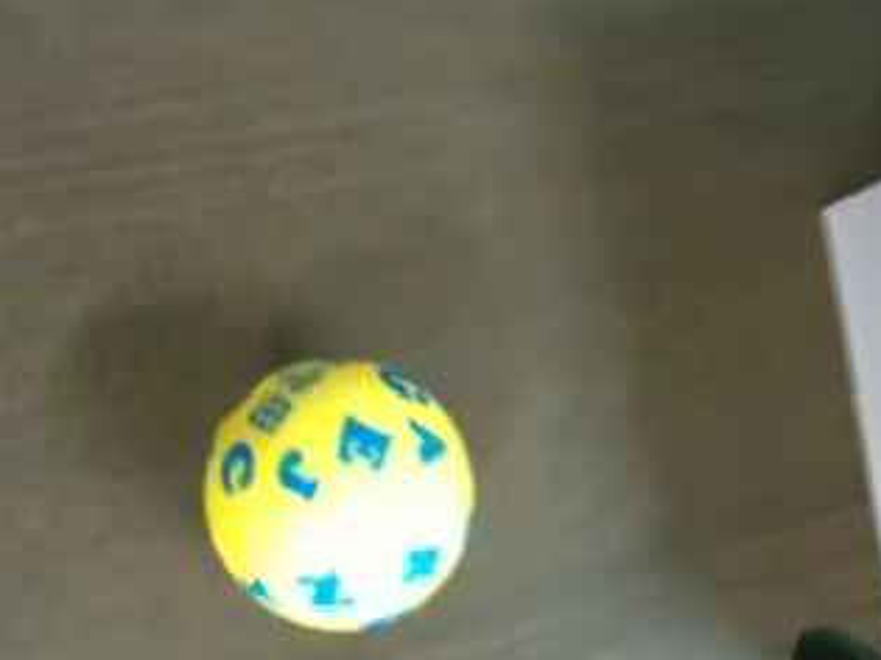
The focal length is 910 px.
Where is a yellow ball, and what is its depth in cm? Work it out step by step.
Position in the image: (337, 485)
Opposite edges: (205, 496), (474, 496)
Size in the image = 474 - 205 = 269 px
Actual size: about 6.3 cm
Depth = focal length * actual size / size in the image = 910 * 6.3 / 269 = 21.3 cm
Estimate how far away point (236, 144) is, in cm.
26.9
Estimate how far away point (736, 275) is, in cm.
27.6
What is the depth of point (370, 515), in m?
0.199
